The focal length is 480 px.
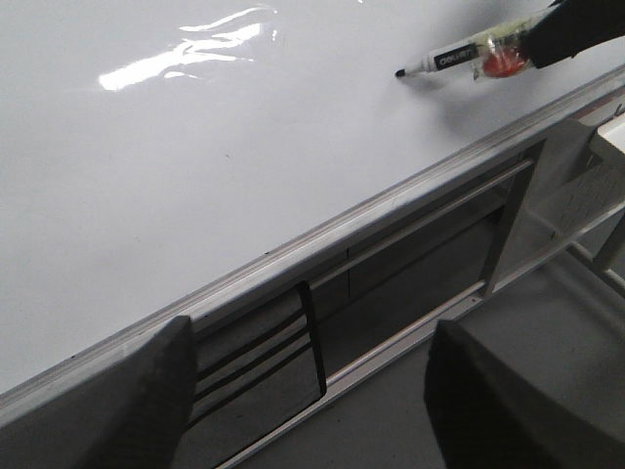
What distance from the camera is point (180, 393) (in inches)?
3.94

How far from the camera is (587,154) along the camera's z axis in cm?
61.5

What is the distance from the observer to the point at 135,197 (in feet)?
0.962

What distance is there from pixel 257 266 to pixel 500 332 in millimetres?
988

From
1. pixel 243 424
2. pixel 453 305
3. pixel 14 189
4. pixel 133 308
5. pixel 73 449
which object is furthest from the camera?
pixel 453 305

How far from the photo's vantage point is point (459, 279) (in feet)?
4.140

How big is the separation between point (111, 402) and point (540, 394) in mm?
69

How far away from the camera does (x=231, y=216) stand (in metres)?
0.321

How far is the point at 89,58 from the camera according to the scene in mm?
269

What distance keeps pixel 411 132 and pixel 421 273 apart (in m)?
0.965

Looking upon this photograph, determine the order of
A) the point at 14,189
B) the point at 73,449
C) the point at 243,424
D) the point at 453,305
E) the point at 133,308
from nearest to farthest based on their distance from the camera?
the point at 73,449 → the point at 14,189 → the point at 133,308 → the point at 243,424 → the point at 453,305

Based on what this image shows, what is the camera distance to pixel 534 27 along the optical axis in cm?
28.9

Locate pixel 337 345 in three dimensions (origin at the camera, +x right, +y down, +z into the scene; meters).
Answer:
(0.059, 0.317, 1.173)

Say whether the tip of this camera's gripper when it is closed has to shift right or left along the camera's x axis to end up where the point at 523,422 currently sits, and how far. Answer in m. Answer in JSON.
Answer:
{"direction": "right", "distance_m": 0.032}

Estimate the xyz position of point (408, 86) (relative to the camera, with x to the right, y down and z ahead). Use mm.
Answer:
(70, -95, 356)

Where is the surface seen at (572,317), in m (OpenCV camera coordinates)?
(0.625, 0.246, 1.171)

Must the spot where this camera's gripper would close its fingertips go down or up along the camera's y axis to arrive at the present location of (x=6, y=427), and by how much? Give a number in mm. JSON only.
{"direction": "down", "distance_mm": 93}

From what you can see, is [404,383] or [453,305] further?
[404,383]

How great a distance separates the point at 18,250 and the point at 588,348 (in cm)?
119.5

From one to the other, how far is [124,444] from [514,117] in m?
0.400

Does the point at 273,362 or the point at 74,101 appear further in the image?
the point at 273,362

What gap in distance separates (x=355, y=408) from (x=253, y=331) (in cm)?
71.5

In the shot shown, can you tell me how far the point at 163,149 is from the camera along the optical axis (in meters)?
0.294

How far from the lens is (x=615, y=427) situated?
0.997 m

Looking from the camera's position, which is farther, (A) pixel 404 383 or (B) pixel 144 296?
(A) pixel 404 383

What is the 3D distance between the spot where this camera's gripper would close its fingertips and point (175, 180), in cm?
21.0

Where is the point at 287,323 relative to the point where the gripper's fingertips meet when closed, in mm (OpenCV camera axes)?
(-24, 72, 348)
